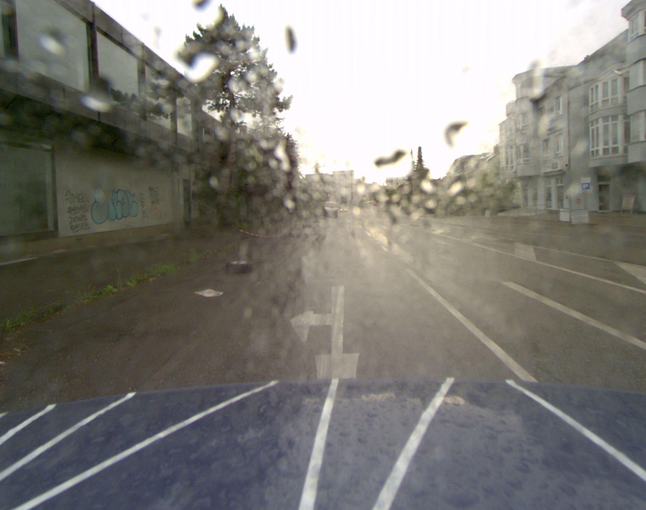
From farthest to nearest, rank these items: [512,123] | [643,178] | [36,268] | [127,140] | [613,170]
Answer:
[512,123] > [613,170] > [643,178] > [127,140] > [36,268]

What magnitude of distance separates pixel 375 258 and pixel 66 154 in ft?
32.9

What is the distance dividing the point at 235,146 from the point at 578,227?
1907 centimetres

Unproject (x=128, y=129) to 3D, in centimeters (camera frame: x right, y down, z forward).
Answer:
(-650, -423, 1122)

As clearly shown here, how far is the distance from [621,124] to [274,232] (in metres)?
21.9

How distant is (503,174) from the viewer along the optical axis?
31.5 metres

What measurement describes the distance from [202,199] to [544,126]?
27143mm

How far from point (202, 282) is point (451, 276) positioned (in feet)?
18.0

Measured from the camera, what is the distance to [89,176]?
37.6 feet

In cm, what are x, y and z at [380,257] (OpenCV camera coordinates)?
(182, 3, 1072)

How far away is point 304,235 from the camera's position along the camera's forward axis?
1870 cm

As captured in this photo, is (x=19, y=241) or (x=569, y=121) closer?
(x=19, y=241)

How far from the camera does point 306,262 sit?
10302 mm

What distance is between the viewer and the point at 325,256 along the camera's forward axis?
444 inches

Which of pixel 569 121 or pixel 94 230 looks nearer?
pixel 94 230

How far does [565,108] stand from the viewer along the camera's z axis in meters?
22.4

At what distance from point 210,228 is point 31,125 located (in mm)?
9050

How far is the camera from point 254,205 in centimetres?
2280

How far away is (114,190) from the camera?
12775mm

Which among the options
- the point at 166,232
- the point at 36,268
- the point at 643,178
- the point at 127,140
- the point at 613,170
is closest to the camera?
the point at 36,268

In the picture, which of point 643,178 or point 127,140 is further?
point 643,178

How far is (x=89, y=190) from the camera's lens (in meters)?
11.5

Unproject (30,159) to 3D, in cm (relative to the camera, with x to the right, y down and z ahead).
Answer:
(-948, -315, 1111)
